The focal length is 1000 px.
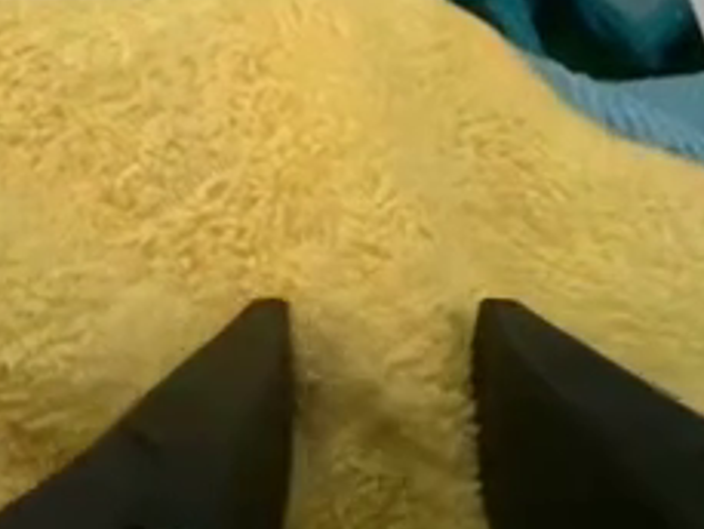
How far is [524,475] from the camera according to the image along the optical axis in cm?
9.0

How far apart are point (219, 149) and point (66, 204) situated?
0.057ft

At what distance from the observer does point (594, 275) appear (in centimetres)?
11.1

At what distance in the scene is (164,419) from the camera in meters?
0.076

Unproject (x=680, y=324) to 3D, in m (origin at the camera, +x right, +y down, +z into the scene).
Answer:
(0.035, 0.006, 0.110)

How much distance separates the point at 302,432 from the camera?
103 mm

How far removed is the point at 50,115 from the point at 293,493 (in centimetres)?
4.8

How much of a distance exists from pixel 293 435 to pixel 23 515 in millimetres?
43

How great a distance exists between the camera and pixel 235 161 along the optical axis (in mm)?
107

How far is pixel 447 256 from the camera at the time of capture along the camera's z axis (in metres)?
0.107

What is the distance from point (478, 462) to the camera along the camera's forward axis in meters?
0.105

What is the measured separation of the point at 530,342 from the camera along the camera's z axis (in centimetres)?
9.5

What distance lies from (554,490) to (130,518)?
1.47 inches

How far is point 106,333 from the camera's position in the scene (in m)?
0.098

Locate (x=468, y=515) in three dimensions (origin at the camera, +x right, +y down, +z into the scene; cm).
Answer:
(1.1, 2.5, 10.3)

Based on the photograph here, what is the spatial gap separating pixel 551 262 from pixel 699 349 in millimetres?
17

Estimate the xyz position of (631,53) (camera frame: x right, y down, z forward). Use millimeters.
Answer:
(57, -43, 205)
